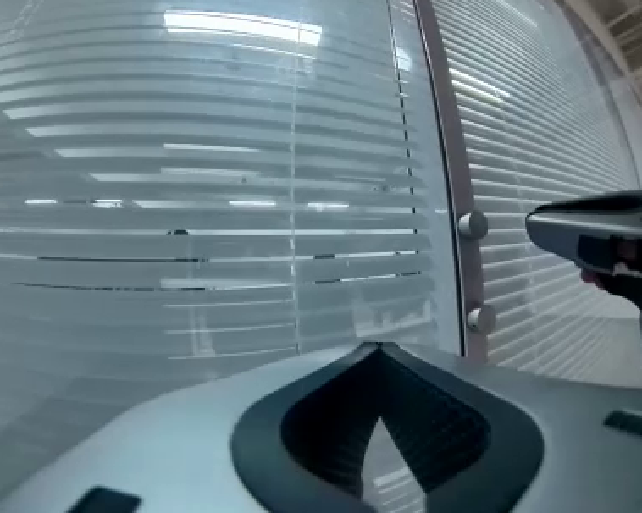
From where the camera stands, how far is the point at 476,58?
0.26 metres

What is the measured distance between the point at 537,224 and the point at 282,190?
19.2 cm

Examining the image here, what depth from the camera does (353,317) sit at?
0.21 meters

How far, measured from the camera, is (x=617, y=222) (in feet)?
0.28

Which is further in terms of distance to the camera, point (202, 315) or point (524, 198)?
point (524, 198)

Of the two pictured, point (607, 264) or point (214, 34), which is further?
point (214, 34)

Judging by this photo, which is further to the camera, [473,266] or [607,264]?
[473,266]

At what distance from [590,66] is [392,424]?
1.10m

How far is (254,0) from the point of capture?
7.53 inches

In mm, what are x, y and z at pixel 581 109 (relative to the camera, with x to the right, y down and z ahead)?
(592, -337, 337)

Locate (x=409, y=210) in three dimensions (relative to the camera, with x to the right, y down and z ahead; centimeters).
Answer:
(8.0, -4.2, 22.1)

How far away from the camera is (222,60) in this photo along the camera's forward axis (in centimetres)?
18.3

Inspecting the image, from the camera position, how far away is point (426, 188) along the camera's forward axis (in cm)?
22.6

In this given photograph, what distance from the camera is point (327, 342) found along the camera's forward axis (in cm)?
20.1

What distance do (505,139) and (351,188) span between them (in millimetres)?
243

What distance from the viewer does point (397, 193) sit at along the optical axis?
21.8cm

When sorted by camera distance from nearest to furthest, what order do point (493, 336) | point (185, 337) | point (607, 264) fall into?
point (607, 264) < point (185, 337) < point (493, 336)

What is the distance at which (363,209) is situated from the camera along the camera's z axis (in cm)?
21.0

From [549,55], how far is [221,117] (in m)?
0.69

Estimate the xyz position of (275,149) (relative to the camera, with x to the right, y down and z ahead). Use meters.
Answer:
(-0.038, -0.083, 0.194)

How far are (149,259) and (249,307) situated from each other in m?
0.08

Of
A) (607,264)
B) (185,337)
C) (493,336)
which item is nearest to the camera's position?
(607,264)

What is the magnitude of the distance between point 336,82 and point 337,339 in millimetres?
229
